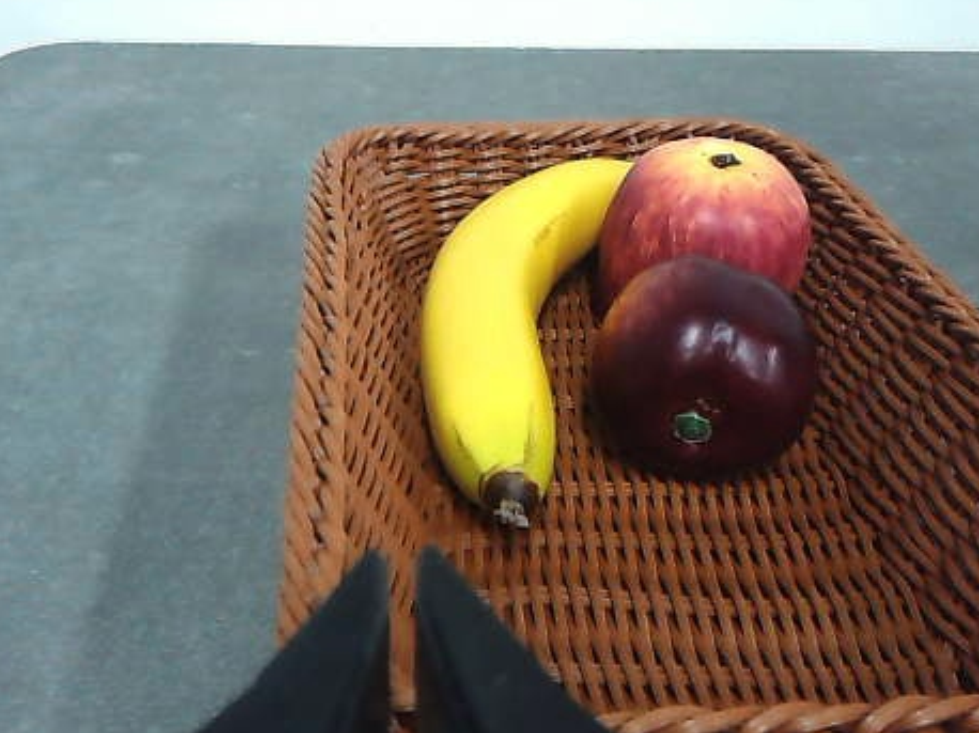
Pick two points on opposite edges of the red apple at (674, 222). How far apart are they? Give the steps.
Real size ≈ 6.6 cm
Endpoints: (602, 233), (805, 204)
Size in the image = √((805 - 602)² + (233 - 204)²) = 205 px
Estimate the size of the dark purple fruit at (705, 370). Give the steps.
Real size ≈ 6.1 cm
Endpoints: (598, 340), (811, 401)
Size in the image = √((811 - 598)² + (401 - 340)²) = 222 px
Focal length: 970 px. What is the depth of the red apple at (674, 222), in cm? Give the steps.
Depth = focal length × real size / size in the image = 970 × 6.6 / 205 = 31.2 cm
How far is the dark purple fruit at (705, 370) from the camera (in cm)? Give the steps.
Depth = focal length × real size / size in the image = 970 × 6.1 / 222 = 26.7 cm
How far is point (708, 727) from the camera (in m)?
0.166
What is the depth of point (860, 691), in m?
0.236
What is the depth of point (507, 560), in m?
0.267
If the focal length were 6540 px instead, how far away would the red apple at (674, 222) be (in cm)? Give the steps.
Depth = focal length × real size / size in the image = 6540 × 6.6 / 205 = 210.6 cm
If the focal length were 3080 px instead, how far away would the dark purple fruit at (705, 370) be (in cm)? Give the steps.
Depth = focal length × real size / size in the image = 3080 × 6.1 / 222 = 84.6 cm
